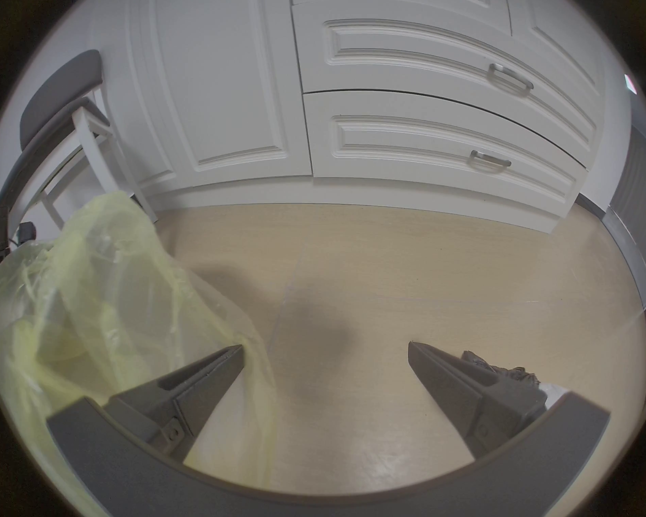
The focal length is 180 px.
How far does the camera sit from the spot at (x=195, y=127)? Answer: 31 cm
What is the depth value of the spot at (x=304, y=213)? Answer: 44 cm
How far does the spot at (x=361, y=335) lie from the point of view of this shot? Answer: 23 cm
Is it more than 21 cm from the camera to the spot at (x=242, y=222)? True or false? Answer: true
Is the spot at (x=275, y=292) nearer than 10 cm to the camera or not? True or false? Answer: false
